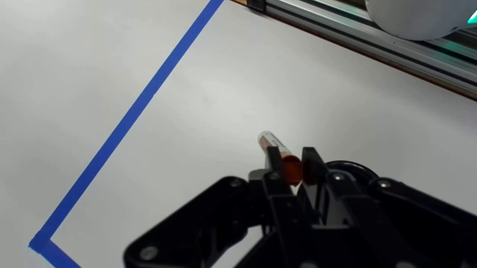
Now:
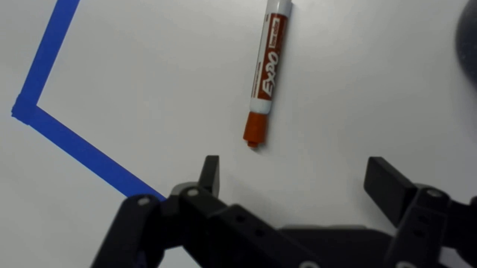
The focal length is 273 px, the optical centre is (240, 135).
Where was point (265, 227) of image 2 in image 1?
on the gripper
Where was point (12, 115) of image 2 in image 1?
[29, 246]
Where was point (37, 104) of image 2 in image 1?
[50, 238]
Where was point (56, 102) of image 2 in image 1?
[66, 239]
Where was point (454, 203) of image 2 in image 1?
on the gripper
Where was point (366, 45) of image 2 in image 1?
hidden
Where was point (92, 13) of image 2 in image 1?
[105, 183]
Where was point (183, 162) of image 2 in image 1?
out of view
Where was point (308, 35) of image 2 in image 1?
hidden
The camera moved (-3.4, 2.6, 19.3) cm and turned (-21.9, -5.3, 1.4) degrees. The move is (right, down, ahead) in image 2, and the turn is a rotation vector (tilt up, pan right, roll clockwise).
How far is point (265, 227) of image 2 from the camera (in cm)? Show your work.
Same point in image 1: it moves with the camera, so can't triangulate
Depth: about 8.7 cm
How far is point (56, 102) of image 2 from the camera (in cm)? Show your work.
Same point in image 1: (66, 239)
Lens distortion: small
Without the rotation = (66, 239) rotated by (21.9, 5.3, -1.4) degrees = (111, 131)
Parallax in x = 111 - 56 = 55 px
Pixels from centre = 111 - 240 = -129 px
Depth = (focal length * move right - pixels from centre * move ahead) / parallax = (273 * (-3.4) - (-129) * 19.3) / 55 = (-928.2 - (-2489.7)) / 55 = 1561.5 / 55 = 28.4 cm
